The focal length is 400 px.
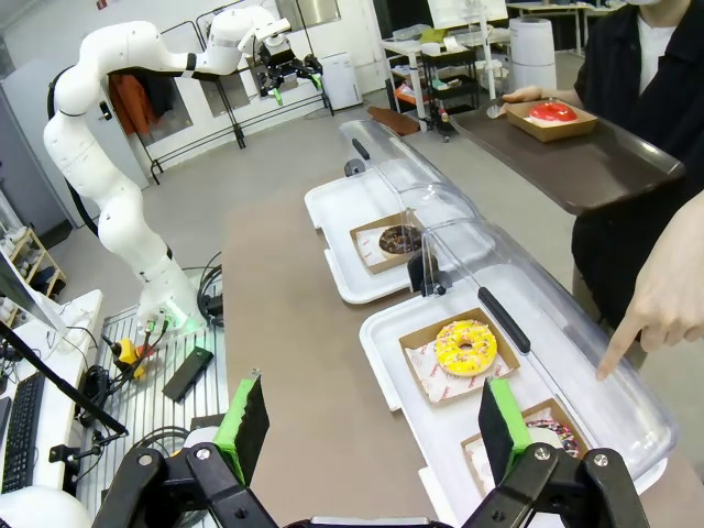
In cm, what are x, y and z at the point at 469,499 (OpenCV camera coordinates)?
(14.4, 28.1, 42.8)

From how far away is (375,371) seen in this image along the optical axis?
58.8 centimetres

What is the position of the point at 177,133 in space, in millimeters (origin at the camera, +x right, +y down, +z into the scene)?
(-1921, -1535, 3908)

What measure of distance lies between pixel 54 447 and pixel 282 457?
64.5 centimetres

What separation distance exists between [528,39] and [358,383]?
10.372ft

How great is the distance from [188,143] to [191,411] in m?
3.938

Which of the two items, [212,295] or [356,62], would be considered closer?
[212,295]

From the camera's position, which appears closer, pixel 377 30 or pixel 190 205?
pixel 190 205

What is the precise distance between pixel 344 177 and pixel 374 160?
0.304m

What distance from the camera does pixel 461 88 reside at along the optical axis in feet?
9.640

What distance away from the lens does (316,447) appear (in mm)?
546

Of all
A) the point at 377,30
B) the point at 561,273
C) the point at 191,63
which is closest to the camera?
the point at 191,63

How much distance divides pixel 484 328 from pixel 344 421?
0.253 m

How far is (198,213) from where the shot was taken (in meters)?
3.048

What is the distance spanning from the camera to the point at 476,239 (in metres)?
0.604

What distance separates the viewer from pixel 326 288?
0.785 metres

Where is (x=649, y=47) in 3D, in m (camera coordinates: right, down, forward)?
(0.394, -0.301, 0.362)

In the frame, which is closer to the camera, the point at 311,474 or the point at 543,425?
the point at 543,425

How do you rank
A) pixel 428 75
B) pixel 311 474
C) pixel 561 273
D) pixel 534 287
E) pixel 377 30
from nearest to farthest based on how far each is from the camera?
pixel 311 474, pixel 534 287, pixel 561 273, pixel 428 75, pixel 377 30

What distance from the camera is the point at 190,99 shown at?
3.734 metres

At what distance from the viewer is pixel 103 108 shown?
10.244ft

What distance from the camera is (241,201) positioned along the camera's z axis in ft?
9.798

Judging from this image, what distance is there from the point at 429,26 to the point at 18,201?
182.32 inches
